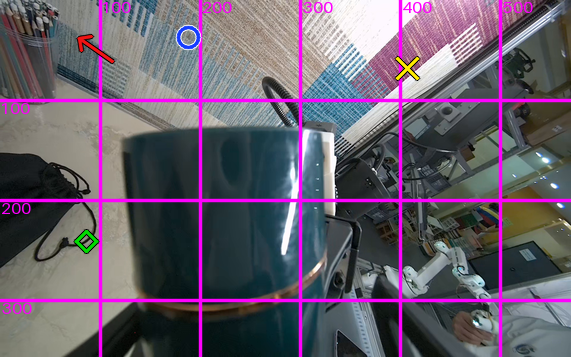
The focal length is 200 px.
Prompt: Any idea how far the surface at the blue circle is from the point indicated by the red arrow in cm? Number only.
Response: 26.9

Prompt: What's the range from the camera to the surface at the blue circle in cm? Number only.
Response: 48.4

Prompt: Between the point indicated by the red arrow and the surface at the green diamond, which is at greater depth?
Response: point indicated by the red arrow

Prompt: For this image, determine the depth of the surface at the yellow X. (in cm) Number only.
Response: 55.0

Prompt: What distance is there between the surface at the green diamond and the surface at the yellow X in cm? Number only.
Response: 82.3

